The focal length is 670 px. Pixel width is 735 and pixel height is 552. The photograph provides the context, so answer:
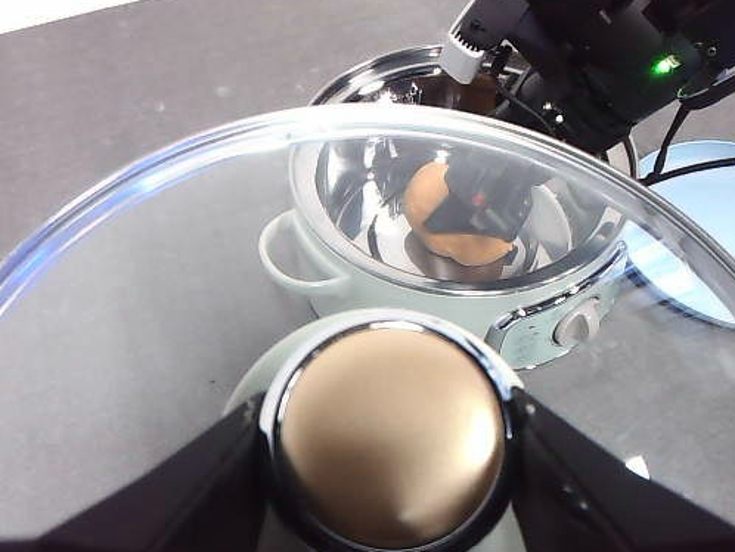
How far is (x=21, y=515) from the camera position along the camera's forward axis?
45.9cm

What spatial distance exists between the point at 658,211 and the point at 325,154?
0.757 ft

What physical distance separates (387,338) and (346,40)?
0.696m

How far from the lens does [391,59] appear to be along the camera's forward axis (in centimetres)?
51.6

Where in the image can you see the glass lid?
(129, 349)

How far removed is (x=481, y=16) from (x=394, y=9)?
0.468 m

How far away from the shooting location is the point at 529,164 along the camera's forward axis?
0.207 metres

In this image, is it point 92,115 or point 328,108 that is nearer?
point 328,108

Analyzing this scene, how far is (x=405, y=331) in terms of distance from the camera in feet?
0.378

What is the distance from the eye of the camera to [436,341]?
114 mm

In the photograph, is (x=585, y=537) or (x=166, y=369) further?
(x=166, y=369)

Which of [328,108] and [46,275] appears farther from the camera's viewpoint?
[328,108]

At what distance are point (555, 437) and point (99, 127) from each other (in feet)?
2.225

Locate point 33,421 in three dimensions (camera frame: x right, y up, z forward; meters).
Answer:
(-0.243, -0.106, 0.498)

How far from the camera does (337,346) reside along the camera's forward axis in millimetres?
113

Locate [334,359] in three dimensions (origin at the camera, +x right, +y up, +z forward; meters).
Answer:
(-0.006, -0.014, 0.112)

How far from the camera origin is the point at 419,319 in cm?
11.7

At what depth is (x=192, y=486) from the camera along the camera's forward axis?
92 mm
